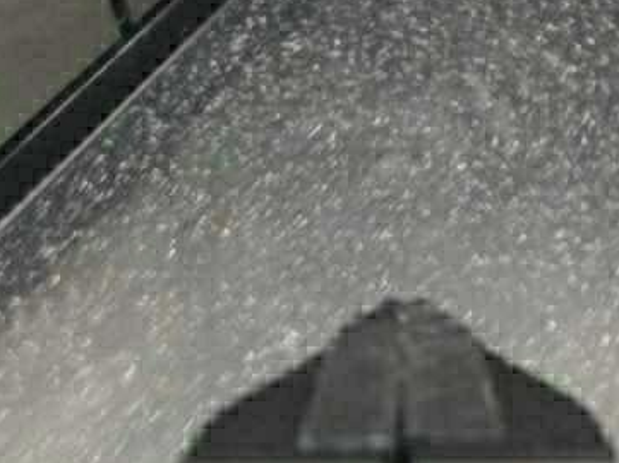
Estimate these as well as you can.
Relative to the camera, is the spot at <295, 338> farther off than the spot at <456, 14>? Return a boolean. False
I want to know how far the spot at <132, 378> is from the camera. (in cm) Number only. 100.0
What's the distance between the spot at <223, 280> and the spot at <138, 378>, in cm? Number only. 12.4
